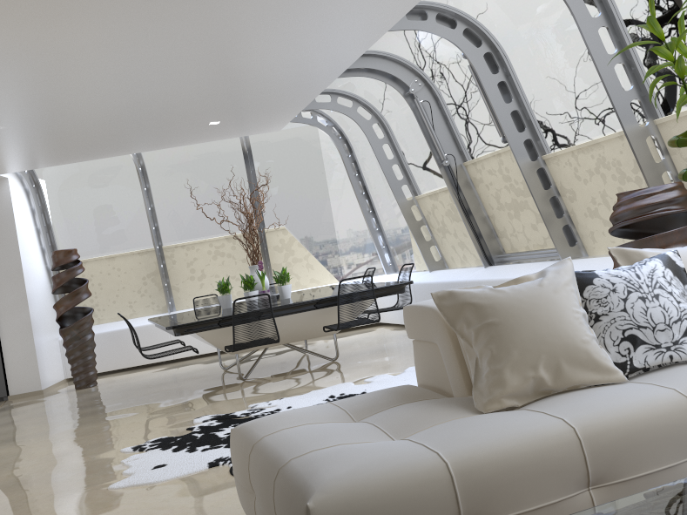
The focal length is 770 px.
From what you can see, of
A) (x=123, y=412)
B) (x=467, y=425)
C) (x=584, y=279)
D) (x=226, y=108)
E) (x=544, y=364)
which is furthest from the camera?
(x=226, y=108)

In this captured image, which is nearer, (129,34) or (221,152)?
(129,34)

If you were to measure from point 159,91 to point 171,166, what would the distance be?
171 inches

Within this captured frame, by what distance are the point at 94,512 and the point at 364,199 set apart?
7.97 metres

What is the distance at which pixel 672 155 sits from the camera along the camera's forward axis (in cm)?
570

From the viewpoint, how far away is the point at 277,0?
5.18 metres

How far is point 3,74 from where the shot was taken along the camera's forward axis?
5.82 meters

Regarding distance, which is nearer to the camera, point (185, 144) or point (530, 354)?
point (530, 354)

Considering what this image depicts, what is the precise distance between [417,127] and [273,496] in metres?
7.19

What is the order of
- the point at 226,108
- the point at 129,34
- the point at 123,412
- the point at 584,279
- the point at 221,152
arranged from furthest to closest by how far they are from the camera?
the point at 221,152, the point at 226,108, the point at 123,412, the point at 129,34, the point at 584,279

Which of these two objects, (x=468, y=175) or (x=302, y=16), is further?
(x=468, y=175)

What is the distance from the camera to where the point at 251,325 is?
7.68 metres

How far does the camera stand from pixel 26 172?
35.6ft

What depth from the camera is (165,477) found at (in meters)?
4.65

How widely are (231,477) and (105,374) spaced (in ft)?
25.1

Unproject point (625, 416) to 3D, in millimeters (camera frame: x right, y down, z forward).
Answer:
(931, 522, 2548)

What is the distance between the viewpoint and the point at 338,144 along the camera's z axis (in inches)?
444

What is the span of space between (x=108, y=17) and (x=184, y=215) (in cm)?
670

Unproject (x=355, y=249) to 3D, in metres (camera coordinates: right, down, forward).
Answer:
(0.19, -0.12, 12.00)

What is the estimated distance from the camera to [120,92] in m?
6.91

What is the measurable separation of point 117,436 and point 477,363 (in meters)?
4.18

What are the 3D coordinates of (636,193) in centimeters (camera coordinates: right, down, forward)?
(185, -41, 483)

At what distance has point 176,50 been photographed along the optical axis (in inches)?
233
